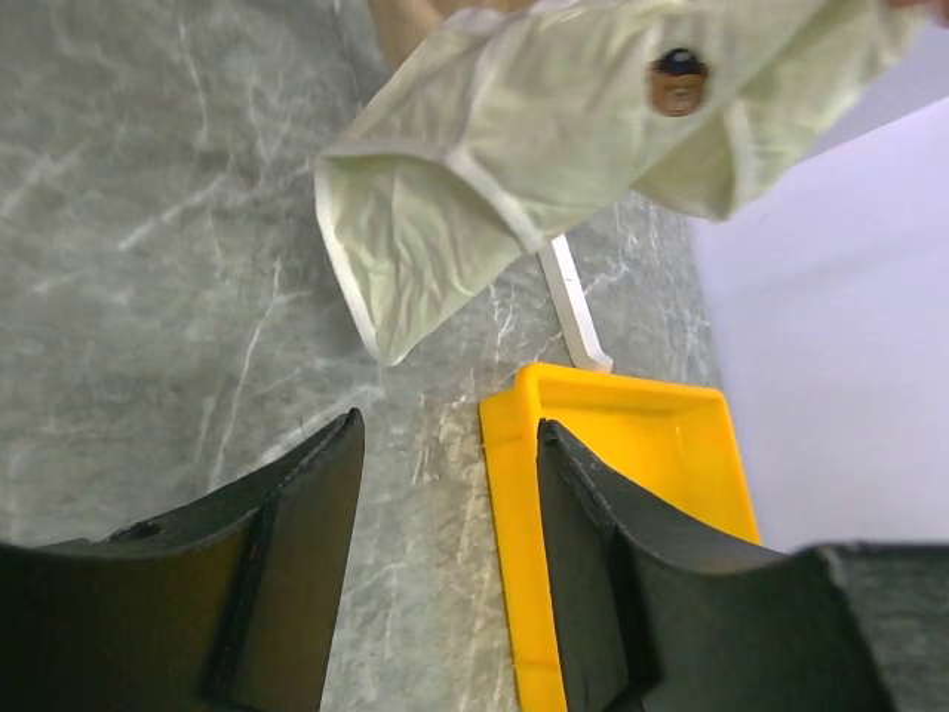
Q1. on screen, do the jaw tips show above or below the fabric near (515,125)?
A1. below

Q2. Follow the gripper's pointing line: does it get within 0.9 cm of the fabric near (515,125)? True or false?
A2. false

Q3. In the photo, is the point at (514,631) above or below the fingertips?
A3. below

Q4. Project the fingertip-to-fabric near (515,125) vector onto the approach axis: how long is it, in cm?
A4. 14

